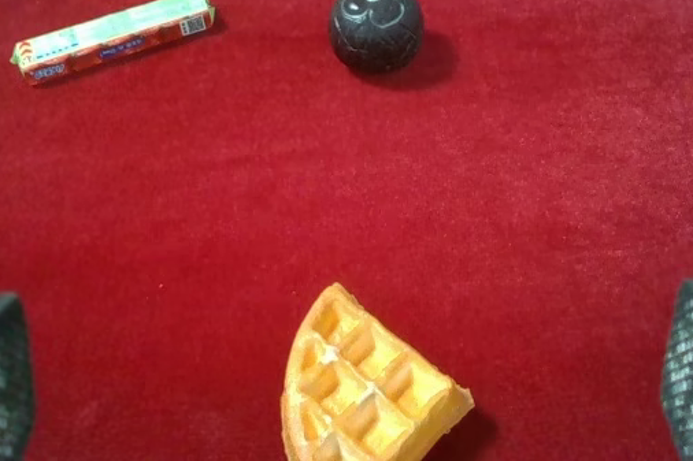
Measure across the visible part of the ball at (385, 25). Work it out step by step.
Actual size ~ 5.8 cm
Opposite edges: (329, 25), (423, 25)
Size in the image = 423 - 329 = 94 px
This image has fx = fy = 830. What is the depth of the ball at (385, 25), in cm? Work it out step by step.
Depth = focal length * actual size / size in the image = 830 * 5.8 / 94 = 51.2 cm
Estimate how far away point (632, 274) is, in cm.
42.4
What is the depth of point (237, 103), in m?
0.525
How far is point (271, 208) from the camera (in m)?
0.469
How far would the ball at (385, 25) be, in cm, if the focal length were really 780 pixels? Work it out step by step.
Depth = focal length * actual size / size in the image = 780 * 5.8 / 94 = 48.1 cm
